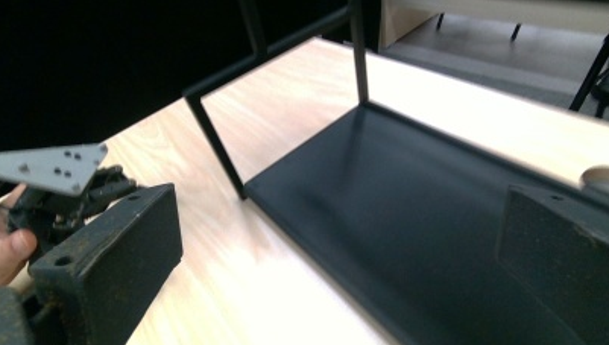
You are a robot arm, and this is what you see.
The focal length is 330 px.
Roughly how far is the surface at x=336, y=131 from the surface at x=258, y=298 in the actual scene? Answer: 19.6 cm
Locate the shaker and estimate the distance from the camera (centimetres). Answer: No shaker in view, so I can't say.
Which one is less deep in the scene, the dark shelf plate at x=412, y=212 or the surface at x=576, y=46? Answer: the dark shelf plate at x=412, y=212
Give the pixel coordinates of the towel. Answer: I'd need a view that shows the towel, and this one doesn't.
